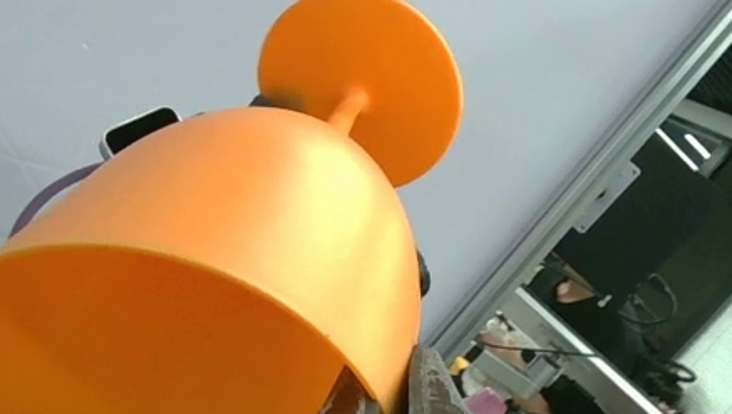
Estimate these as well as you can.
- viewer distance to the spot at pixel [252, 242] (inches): 4.6
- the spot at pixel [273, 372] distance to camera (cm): 17.4
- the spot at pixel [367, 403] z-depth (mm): 107
